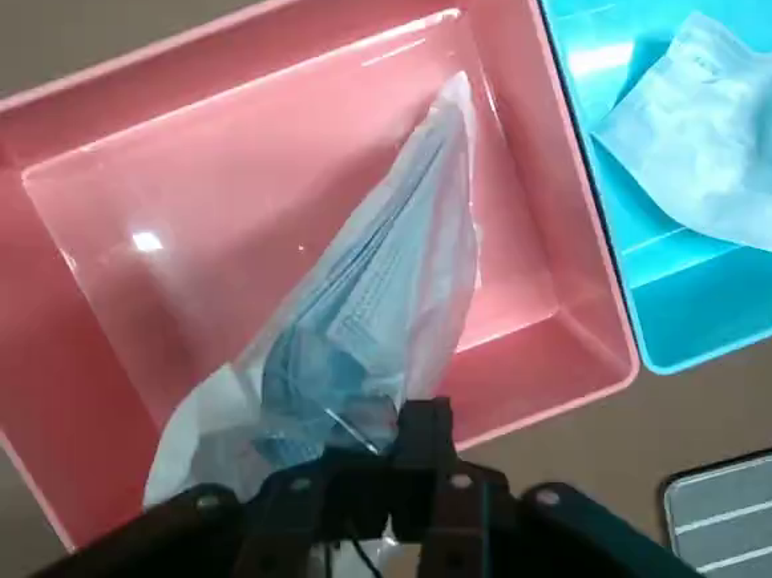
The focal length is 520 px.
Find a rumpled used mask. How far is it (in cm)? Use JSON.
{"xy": [736, 166], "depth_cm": 33.9}
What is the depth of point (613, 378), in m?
0.282
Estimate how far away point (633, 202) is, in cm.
35.7
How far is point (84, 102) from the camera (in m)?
0.253
